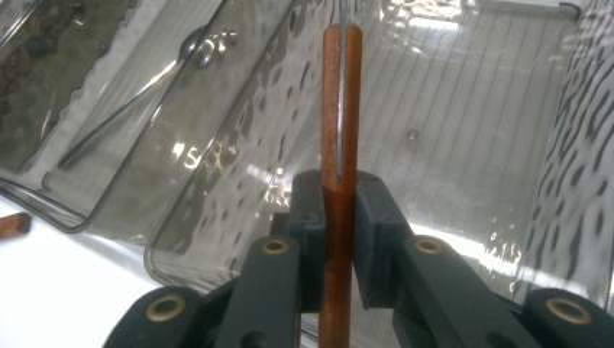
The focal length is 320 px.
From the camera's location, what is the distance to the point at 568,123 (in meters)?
0.169

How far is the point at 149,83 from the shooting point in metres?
0.273

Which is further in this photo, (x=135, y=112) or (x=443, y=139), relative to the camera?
(x=135, y=112)

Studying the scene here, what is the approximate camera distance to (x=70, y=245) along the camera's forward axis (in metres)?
0.231

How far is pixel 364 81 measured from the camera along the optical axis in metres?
0.228

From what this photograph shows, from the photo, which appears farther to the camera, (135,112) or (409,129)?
(135,112)

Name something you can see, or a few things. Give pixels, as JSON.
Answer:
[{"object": "knife", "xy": [341, 109]}]

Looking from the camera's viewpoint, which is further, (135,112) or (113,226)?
(135,112)

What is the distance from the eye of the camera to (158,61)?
0.282 metres

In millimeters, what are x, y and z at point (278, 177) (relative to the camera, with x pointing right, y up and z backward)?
(-19, -2, -214)

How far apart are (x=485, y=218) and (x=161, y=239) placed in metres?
0.168

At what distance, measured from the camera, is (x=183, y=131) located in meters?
0.178

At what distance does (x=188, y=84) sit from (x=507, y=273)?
197 mm

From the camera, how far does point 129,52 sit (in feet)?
0.960

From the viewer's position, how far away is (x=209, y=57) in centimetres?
17.8

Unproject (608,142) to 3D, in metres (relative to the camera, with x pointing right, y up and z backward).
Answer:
(0.114, 0.012, -0.119)

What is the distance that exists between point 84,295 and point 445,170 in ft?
0.827
